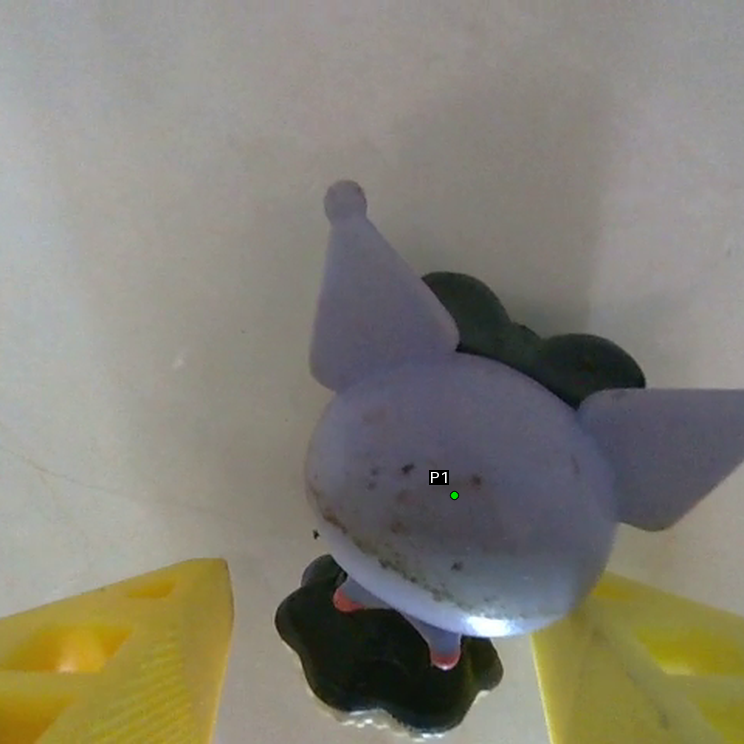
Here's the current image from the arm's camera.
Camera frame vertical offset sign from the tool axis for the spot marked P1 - Up.
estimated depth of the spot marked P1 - 2.4 inches.
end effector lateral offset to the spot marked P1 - Right 0.3 inches.
